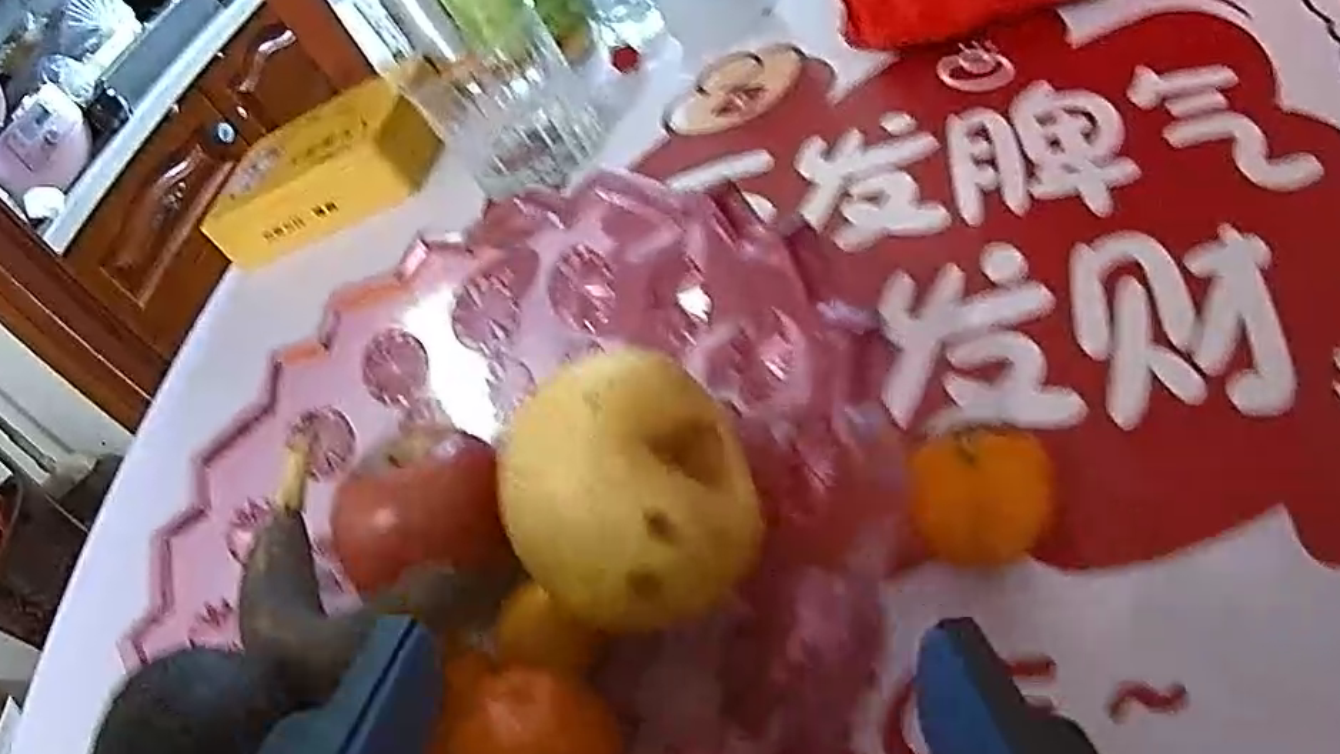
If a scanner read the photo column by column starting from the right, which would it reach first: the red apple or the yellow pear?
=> The yellow pear.
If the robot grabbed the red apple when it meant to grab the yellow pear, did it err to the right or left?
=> Left.
